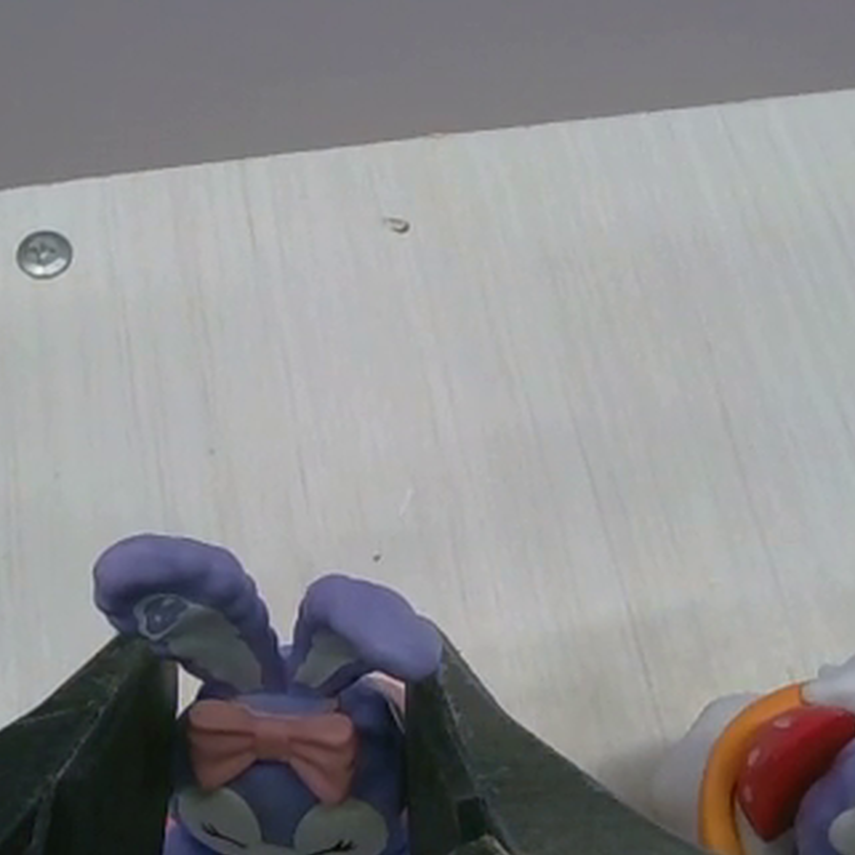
Input: Robot, is the bunny @ [291, 792] under 0.5 in from your finger tips? Answer yes or no.
Output: no
